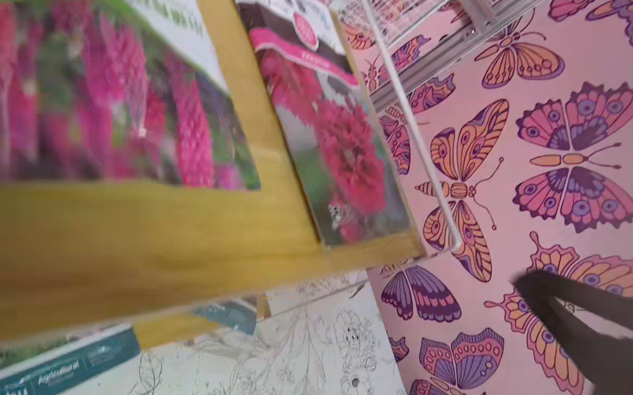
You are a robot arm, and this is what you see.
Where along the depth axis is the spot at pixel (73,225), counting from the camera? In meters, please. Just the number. 0.089
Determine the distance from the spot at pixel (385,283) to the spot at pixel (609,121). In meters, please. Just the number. 0.472
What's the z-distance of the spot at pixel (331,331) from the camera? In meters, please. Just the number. 0.668
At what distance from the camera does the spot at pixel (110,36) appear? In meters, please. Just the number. 0.121
